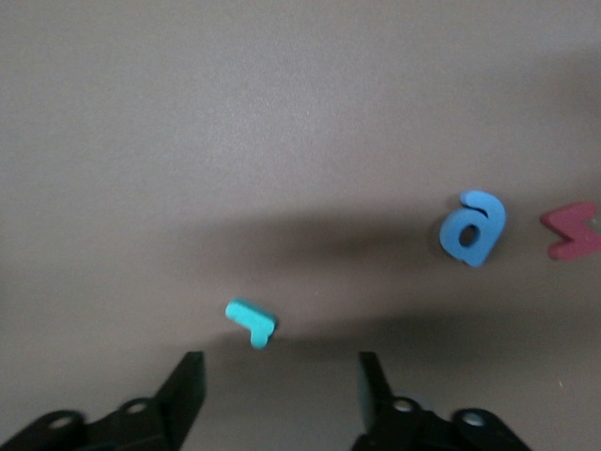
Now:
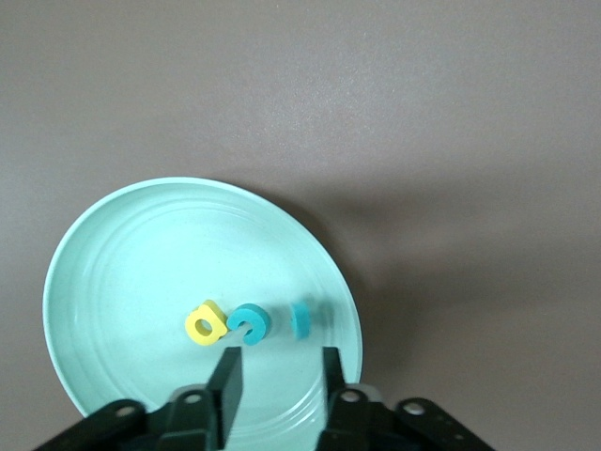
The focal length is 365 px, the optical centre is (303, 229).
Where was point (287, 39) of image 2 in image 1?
out of view
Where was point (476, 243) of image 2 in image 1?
[55, 177]
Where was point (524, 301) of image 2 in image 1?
[115, 253]
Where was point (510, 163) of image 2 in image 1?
[86, 82]
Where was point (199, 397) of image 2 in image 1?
on the gripper
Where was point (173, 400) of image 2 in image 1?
on the gripper
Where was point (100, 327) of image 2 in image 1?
out of view
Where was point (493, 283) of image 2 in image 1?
[78, 228]
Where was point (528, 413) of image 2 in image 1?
[130, 394]
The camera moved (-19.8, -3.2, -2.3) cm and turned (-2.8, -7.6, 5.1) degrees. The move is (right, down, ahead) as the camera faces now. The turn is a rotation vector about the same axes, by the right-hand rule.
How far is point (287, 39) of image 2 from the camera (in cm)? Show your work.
Match in image 1: out of view, so can't triangulate
Depth ≈ 20.0 cm
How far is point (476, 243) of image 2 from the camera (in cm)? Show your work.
Match in image 1: (55, 177)
Lens distortion: small
Without the rotation = (55, 177) rotated by (2.8, 7.6, -5.1) degrees = (115, 182)
Shift in x = 115 − 476 = -361 px
Pixels from centre = 115 − 303 = -188 px
Depth = (focal length × move right − pixels from centre × move ahead) / shift = (365 × (-19.8) − (-188) × (-2.3)) / (-361) = (-7227 − 432.4) / (-361) = -7659.4 / (-361) = 21.2 cm
